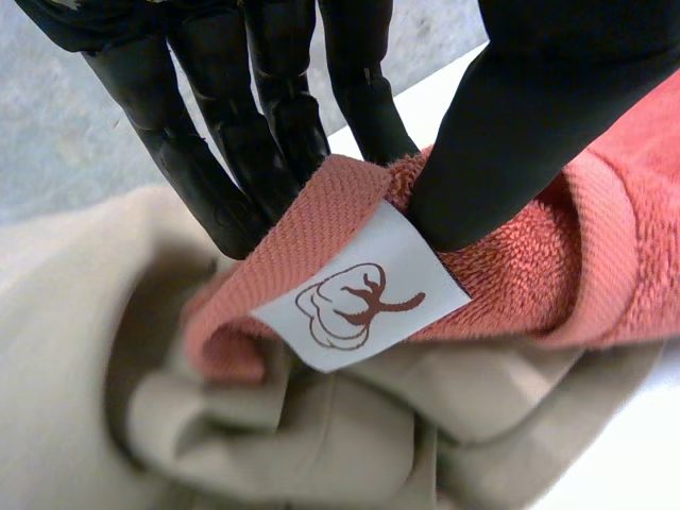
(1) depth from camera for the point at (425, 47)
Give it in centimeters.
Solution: Relative to the camera, the point at (425, 47) sits at a depth of 66.5 cm.
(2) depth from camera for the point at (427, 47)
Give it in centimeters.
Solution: Relative to the camera, the point at (427, 47) sits at a depth of 66.6 cm.
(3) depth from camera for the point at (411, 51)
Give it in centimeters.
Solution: Relative to the camera, the point at (411, 51) sits at a depth of 66.6 cm.
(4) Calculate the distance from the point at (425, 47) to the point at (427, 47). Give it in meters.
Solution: As the crow flies, the point at (425, 47) to the point at (427, 47) is 0.004 m.
